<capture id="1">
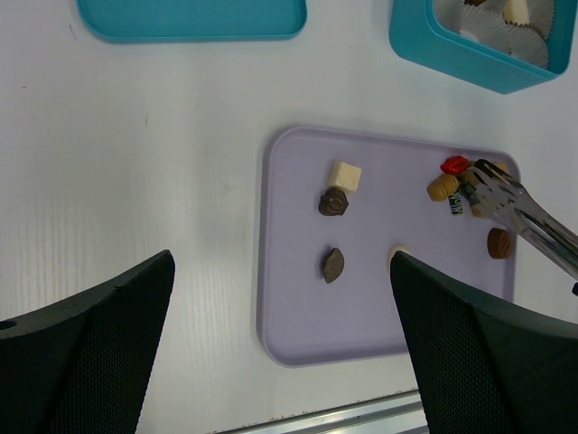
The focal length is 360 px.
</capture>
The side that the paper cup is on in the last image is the right.
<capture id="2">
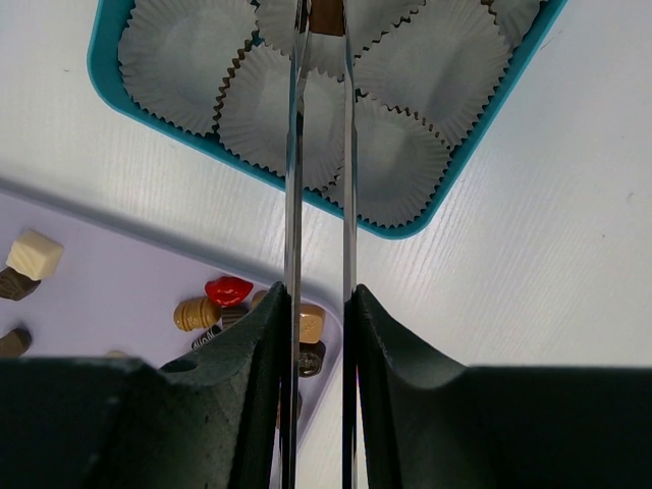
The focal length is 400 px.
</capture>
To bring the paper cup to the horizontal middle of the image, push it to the right.
